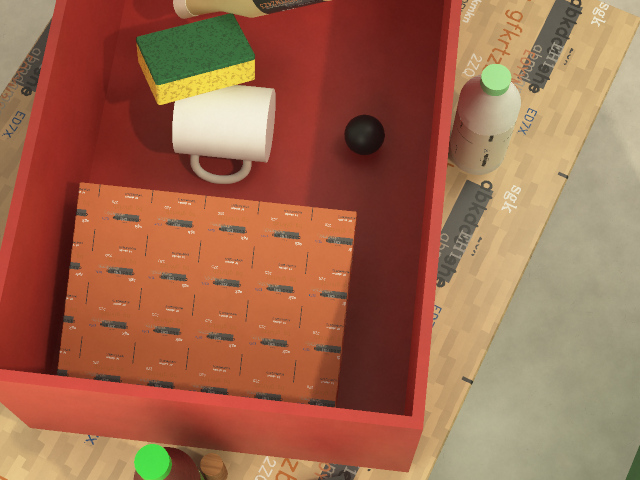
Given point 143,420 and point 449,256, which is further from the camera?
point 449,256

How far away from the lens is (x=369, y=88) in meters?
1.414

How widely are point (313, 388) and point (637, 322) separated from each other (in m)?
1.049

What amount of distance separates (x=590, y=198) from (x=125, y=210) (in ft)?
3.855

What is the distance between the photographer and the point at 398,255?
1.342 meters

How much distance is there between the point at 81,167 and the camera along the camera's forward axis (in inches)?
52.66

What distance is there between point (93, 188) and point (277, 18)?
13.41 inches

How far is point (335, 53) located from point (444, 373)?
40.2 centimetres

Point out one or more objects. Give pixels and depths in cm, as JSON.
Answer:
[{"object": "mug", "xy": [225, 128], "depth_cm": 129.7}, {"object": "box", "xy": [208, 294], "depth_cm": 124.0}]

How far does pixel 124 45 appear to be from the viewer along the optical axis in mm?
1437

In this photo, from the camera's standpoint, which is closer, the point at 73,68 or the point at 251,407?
the point at 251,407

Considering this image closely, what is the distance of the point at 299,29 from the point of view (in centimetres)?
144.2

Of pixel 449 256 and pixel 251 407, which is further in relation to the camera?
pixel 449 256

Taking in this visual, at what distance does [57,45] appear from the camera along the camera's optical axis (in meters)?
1.194

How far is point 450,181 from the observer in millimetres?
1375

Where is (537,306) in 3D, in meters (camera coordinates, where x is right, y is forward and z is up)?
(0.380, 2.130, -0.116)

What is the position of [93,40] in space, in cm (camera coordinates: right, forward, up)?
(-24.7, 133.0, 21.8)

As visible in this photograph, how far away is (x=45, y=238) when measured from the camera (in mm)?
1225
